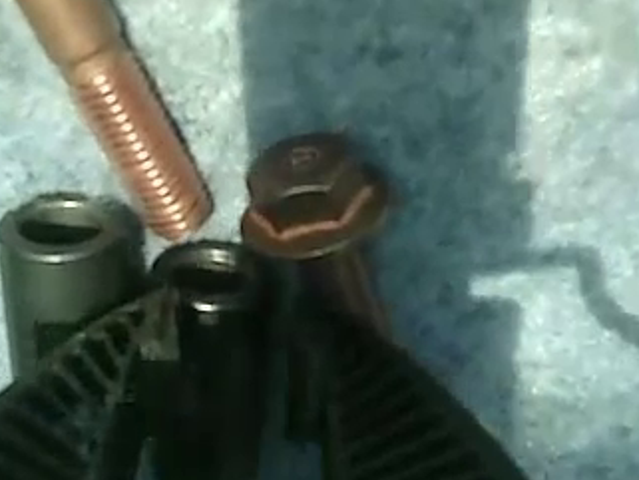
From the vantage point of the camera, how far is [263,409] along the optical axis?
0.416ft

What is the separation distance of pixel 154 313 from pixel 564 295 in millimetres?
63

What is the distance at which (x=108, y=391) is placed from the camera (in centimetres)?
10.6

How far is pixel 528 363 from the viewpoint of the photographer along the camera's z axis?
5.75 inches

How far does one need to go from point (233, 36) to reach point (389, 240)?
0.125 feet

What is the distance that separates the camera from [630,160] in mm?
128

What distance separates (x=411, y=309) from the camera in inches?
5.50

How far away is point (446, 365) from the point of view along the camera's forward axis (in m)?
0.15

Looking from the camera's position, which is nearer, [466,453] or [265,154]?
[466,453]

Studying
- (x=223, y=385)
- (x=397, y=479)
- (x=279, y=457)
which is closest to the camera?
(x=397, y=479)

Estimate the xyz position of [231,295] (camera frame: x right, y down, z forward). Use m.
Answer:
(-0.011, 0.007, 0.115)

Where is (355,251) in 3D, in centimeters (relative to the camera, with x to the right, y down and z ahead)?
(0.5, 0.2, 12.4)

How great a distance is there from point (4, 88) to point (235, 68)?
1.23 inches

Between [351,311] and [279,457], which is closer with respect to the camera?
[351,311]

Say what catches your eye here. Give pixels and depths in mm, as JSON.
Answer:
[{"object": "grey sleeve", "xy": [66, 261], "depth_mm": 114}, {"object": "brown bolt", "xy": [313, 202], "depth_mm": 108}, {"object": "dark sleeve", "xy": [206, 363], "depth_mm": 115}]

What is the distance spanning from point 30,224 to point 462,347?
0.07 metres

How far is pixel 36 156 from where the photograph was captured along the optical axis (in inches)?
4.83

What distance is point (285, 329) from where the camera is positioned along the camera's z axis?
0.12 m
